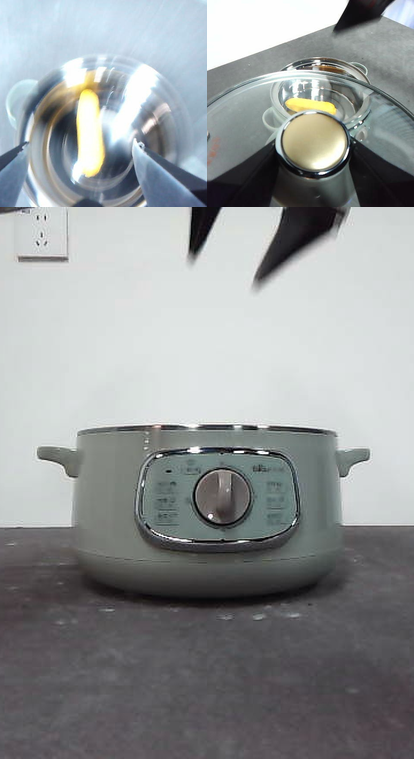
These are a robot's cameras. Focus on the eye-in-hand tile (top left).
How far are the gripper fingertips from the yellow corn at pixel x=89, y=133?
194 millimeters
